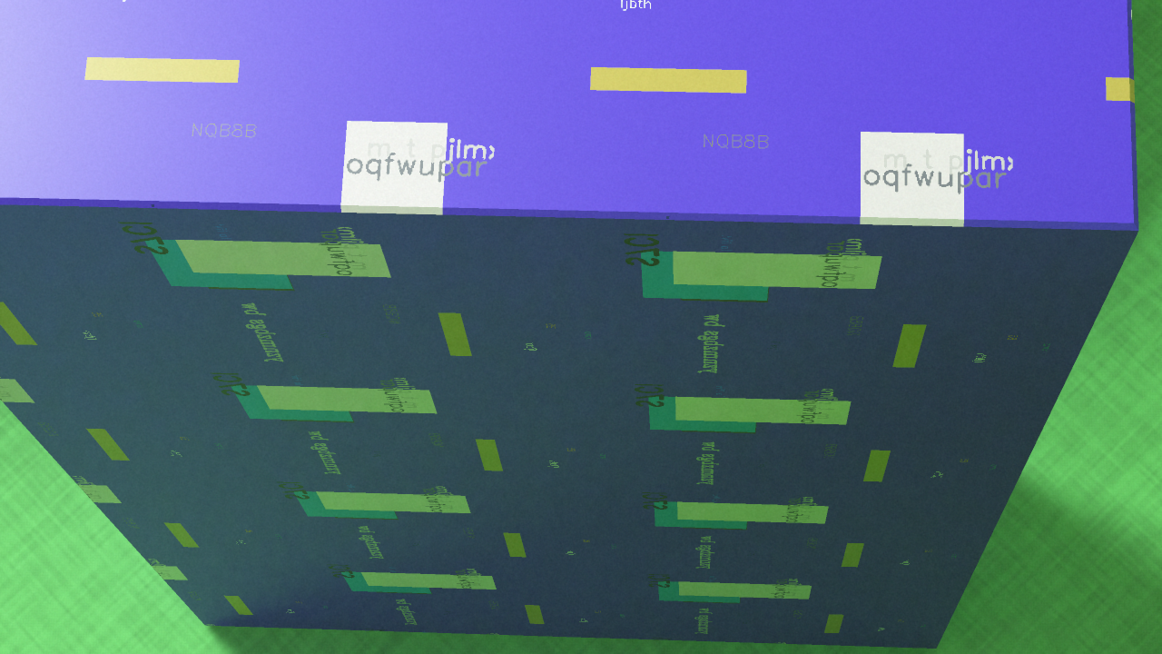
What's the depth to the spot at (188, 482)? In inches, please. 19.8 inches
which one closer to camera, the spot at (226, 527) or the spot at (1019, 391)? the spot at (1019, 391)
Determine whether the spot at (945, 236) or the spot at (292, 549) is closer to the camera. the spot at (945, 236)
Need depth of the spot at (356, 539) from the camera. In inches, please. 21.4 inches
